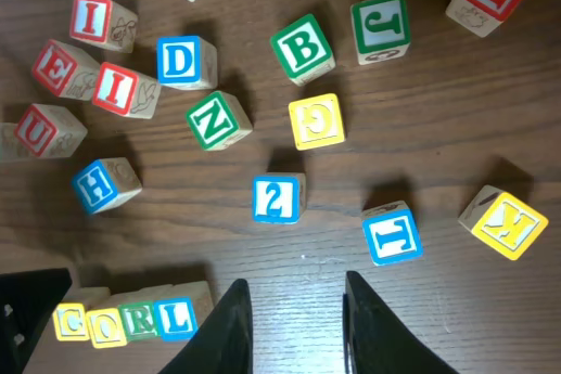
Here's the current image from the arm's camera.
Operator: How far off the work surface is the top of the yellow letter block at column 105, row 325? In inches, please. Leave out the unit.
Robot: 1.2
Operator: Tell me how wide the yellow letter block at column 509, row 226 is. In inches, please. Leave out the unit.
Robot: 1.2
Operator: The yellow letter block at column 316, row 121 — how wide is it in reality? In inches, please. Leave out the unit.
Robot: 1.2
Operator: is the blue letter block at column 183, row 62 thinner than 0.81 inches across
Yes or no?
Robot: No.
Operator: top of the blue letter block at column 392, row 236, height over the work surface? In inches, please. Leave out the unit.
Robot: 1.2
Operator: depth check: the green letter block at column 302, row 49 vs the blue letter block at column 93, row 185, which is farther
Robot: blue letter block
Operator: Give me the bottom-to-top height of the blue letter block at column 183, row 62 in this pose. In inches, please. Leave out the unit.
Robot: 1.2
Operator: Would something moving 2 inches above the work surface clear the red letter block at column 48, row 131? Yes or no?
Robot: Yes.
